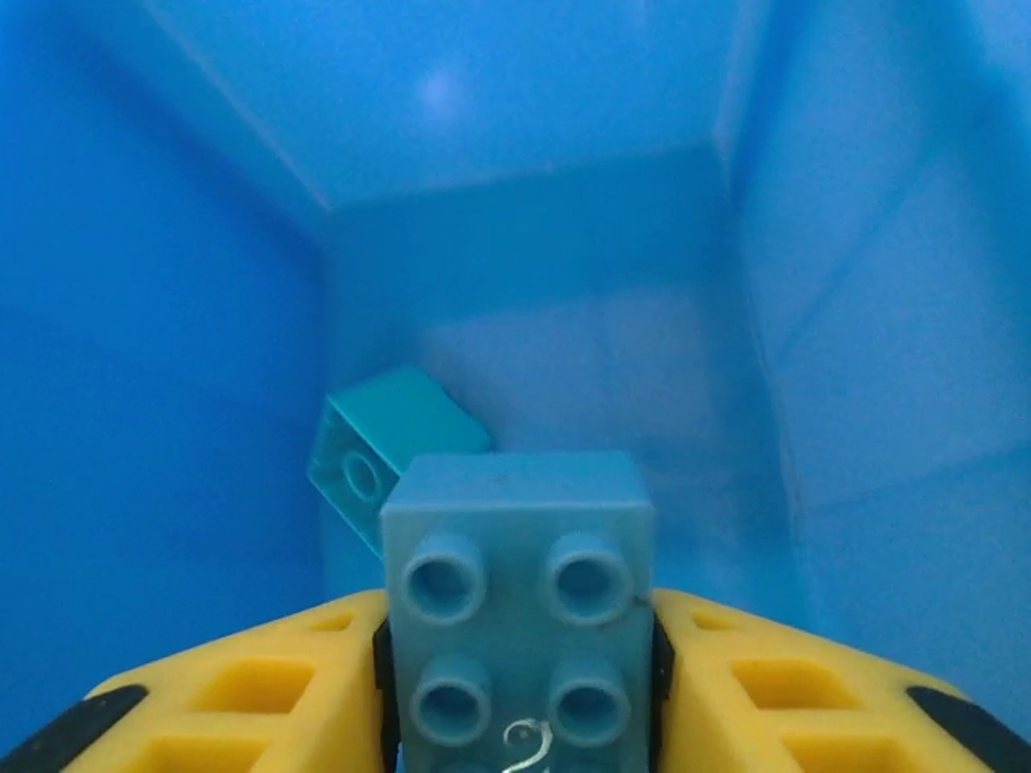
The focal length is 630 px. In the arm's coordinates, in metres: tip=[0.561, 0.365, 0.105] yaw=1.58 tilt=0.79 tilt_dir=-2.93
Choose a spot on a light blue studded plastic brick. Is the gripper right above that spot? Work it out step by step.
Light blue studded plastic brick: pixel (516, 532)
Going straight down, the gripper lands at: (524, 618)
Gap right in the image ≈ 0.005 m
Gap up in the image ≈ 0.010 m
Image right, in the arm's axes = (cos(yaw), sin(yaw)) = (cos(1.58), sin(1.58)) = (-0.009, 1.000)
Image up, in the arm's axes = (-sin(yaw), cos(yaw)) = (-1.000, -0.009)
Move = gap right × image right + gap up × image up = 0.005 × (-0.009, 1.000) + 0.010 × (-1.000, -0.009) = (-0.010, 0.005) m
Goal = tip + move = (0.561, 0.365) + (-0.010, 0.005) = (0.551, 0.370) m
Distance to move = √((-0.010)² + 0.005²) = 0.011 m
Lined up (within 0.02 m)? 0.011 < 0.02, so yes
